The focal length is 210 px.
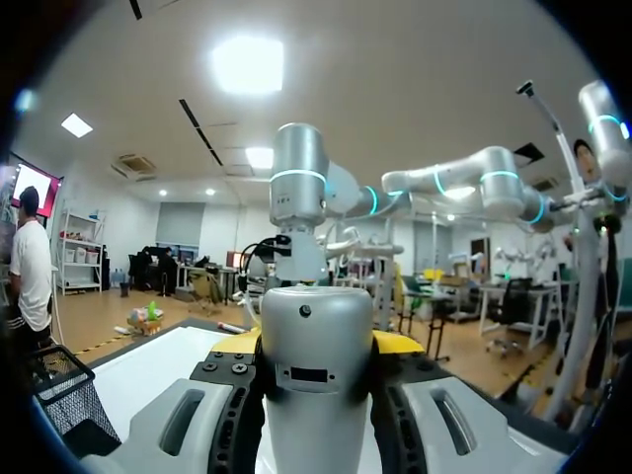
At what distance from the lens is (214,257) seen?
4.630m

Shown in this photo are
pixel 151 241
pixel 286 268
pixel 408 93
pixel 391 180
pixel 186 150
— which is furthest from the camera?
pixel 151 241

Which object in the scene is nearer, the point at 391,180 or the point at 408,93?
the point at 391,180

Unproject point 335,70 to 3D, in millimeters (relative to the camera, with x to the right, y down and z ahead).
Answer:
(125, -1554, 1388)

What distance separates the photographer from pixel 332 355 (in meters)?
0.070

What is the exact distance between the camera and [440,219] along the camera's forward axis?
446.0 centimetres

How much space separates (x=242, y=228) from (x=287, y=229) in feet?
15.862

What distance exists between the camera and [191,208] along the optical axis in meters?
4.628

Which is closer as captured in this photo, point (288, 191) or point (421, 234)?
point (288, 191)

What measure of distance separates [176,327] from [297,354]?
600mm

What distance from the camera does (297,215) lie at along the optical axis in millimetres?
322

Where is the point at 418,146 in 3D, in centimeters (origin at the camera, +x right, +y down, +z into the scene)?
(134.2, -135.4, 244.7)

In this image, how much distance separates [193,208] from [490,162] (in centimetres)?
572.3

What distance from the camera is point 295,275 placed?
1.028ft

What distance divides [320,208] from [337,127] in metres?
2.413

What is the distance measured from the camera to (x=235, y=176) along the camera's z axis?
3710 millimetres

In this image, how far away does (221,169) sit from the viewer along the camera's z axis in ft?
11.153

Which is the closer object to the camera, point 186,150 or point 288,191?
point 288,191

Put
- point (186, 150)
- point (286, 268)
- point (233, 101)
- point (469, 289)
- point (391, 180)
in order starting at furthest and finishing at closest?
point (469, 289) > point (186, 150) > point (233, 101) > point (391, 180) > point (286, 268)

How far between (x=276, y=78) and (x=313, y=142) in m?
1.765

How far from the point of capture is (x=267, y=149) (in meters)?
2.817

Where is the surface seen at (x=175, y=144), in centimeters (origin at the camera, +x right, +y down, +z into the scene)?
(-223.2, -152.8, 235.5)

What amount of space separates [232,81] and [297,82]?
0.630 metres
